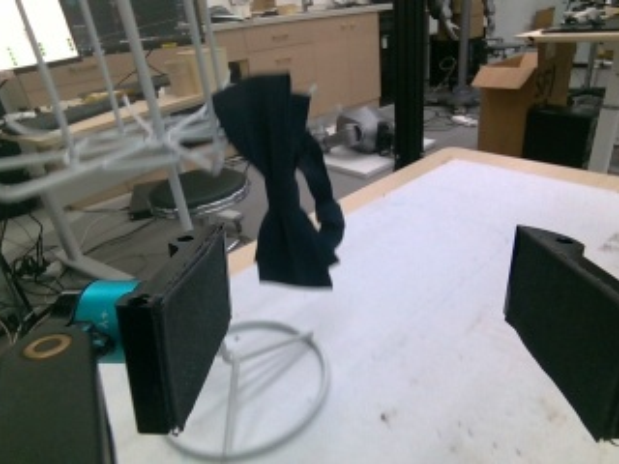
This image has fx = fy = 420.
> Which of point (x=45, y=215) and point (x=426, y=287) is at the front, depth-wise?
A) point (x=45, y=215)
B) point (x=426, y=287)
B
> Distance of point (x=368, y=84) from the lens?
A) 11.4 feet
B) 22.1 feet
A
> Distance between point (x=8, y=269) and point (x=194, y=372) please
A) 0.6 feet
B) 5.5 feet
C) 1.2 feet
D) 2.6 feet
B
